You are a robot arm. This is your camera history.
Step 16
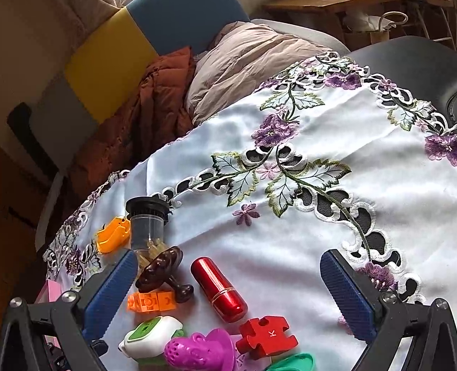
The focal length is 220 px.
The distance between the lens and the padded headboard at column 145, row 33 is 62.9 cm.
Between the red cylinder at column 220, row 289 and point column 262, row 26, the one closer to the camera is the red cylinder at column 220, row 289.
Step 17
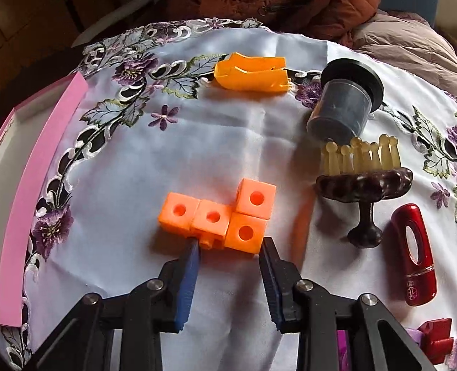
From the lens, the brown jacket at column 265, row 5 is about 37.4 cm away.
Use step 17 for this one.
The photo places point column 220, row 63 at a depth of 18.1 cm.
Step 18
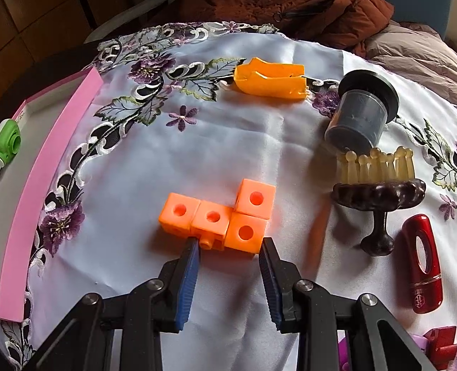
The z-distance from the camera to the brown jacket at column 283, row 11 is 38.1 cm.
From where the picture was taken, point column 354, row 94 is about 13.7 cm away.
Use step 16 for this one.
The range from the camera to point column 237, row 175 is 27.1 cm.
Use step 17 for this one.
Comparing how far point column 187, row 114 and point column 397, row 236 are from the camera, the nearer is point column 397, row 236.
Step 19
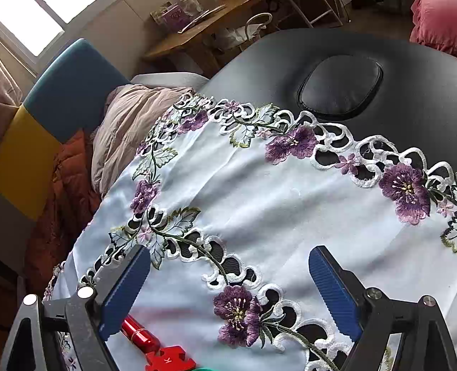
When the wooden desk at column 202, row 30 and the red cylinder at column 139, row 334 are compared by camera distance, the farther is the wooden desk.
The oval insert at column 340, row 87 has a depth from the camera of 25.1 cm.
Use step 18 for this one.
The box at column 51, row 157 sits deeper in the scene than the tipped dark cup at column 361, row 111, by 3.2 cm.
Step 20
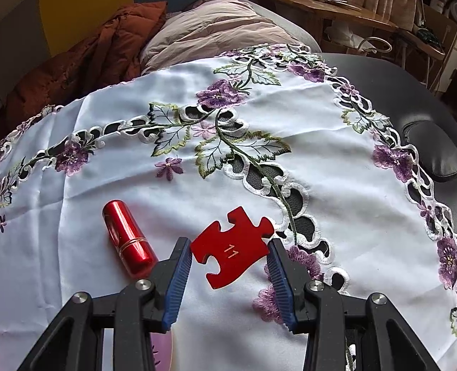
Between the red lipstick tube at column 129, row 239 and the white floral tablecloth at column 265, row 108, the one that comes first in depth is the red lipstick tube.
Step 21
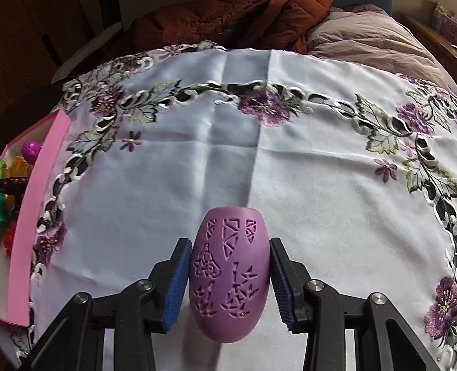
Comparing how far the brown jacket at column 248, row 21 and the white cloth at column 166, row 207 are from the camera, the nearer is the white cloth.
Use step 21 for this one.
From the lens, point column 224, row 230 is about 10.5 cm away.
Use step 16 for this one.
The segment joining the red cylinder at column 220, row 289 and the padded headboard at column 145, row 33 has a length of 85.5 cm.
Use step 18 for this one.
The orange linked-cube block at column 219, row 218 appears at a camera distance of 11.9 cm.
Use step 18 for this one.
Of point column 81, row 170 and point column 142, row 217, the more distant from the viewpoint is point column 81, row 170.
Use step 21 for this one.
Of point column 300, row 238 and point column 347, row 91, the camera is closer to point column 300, row 238.
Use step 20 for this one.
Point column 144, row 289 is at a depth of 7.3 cm.
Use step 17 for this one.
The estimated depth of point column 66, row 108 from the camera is 18.9 cm.
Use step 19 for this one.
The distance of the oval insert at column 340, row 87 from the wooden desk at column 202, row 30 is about 62.3 cm.
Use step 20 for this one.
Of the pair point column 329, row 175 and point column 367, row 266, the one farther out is point column 329, row 175.
